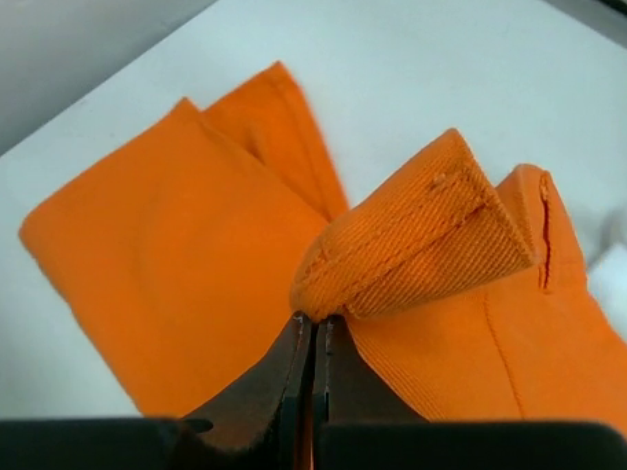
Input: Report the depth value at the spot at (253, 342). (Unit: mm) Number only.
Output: 461
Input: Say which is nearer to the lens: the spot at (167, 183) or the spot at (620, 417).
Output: spot at (620, 417)
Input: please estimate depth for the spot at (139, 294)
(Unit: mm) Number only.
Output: 505
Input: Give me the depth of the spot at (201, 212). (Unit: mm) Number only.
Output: 528
